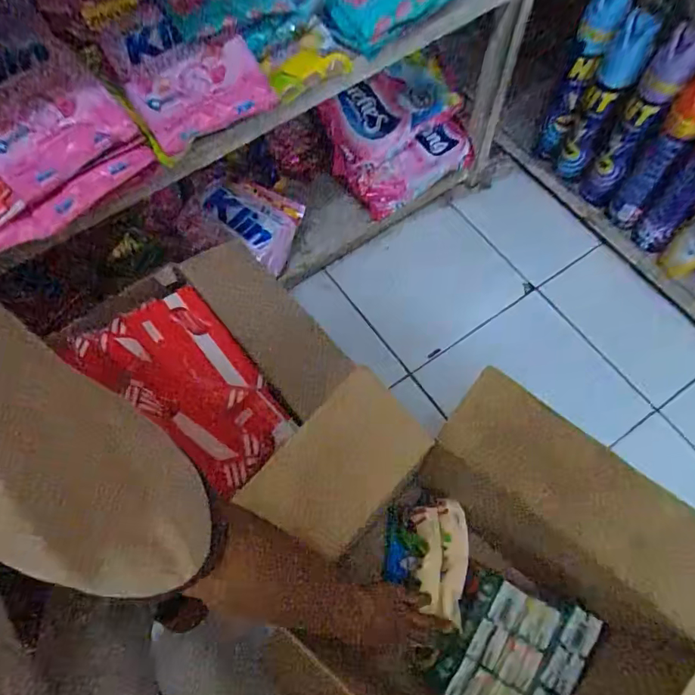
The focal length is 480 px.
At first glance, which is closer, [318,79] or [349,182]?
[318,79]

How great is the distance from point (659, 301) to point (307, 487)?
2.415ft

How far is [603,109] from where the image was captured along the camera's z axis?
3.084 ft

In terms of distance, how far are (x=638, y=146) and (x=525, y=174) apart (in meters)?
0.235

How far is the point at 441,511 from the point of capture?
0.697m

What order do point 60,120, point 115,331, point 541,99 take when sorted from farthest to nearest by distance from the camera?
point 541,99, point 115,331, point 60,120

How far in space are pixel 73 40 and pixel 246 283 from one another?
370mm

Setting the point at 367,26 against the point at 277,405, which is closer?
the point at 277,405

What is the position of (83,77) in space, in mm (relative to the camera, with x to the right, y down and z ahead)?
(-310, -313, 596)

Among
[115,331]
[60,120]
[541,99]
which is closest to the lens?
[60,120]

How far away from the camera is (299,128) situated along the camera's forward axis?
3.130 feet

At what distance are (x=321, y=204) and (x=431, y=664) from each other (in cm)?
83.7

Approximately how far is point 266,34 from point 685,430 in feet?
3.039

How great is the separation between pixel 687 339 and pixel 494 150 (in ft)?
1.792

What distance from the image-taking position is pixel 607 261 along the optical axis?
3.284ft

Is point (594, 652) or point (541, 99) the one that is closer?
point (594, 652)

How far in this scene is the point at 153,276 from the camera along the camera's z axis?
704 mm

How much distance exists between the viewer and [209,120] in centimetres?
61.6

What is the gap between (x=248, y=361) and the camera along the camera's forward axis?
66.2cm

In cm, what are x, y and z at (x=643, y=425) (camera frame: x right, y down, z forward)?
(53.2, 14.4, 86.3)

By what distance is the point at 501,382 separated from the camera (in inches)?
17.77

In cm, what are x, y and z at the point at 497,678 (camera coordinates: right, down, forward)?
(19.2, 42.9, 58.9)

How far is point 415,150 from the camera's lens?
100.1cm
